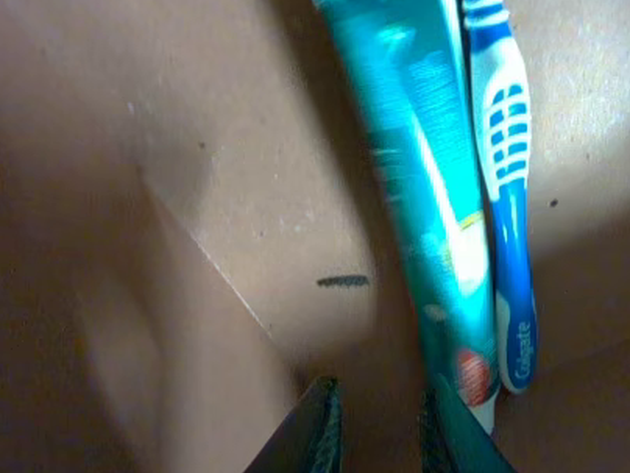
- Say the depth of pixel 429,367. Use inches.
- About 5.7 in.
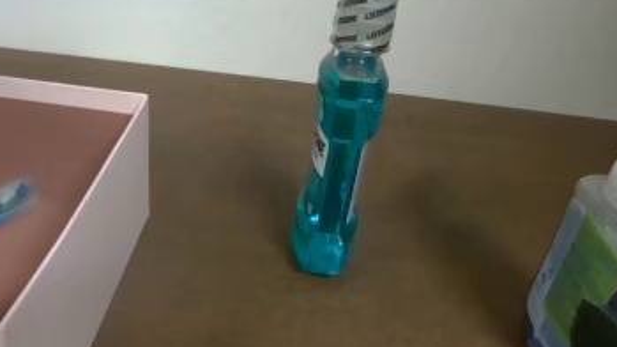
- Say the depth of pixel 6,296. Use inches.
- About 12.3 in.
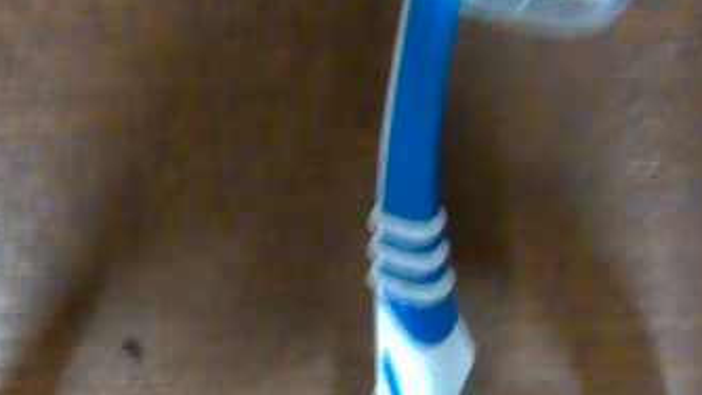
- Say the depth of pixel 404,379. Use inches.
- About 3.2 in.
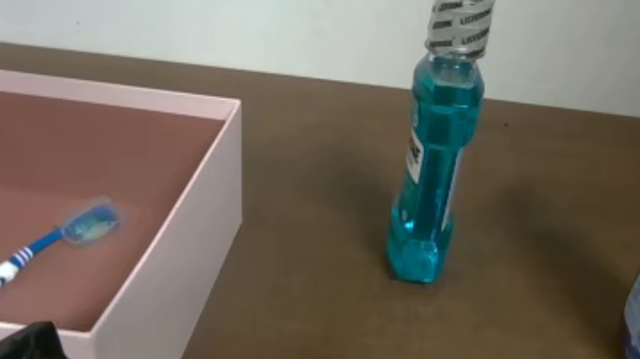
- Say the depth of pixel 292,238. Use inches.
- About 15.5 in.
